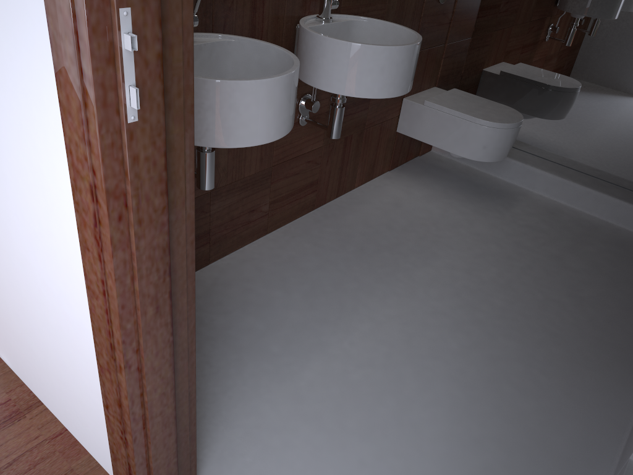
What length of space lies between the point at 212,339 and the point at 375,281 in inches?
27.1

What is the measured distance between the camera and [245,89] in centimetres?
126

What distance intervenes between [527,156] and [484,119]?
65cm

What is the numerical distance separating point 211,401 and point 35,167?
2.84 ft

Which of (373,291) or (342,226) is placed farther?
(342,226)

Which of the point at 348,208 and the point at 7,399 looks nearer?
the point at 7,399

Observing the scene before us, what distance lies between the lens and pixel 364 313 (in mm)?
1956

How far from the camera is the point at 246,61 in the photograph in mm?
1596

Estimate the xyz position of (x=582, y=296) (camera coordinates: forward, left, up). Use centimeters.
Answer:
(220, -107, -24)

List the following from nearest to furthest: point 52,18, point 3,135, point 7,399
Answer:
point 52,18
point 3,135
point 7,399

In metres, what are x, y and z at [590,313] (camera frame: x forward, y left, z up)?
(2.11, -1.05, -0.29)

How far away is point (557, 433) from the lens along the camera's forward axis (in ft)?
5.27

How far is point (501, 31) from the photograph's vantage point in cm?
291

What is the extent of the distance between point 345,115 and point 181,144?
5.39ft

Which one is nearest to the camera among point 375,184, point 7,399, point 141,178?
point 141,178

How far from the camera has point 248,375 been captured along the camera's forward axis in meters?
1.65

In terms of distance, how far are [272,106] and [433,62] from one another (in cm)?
173

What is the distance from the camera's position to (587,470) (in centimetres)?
151

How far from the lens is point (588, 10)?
8.61 feet

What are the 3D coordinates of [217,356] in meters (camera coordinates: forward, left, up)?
(1.70, 0.31, -0.37)

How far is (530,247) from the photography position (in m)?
2.47

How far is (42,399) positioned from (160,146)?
105 centimetres
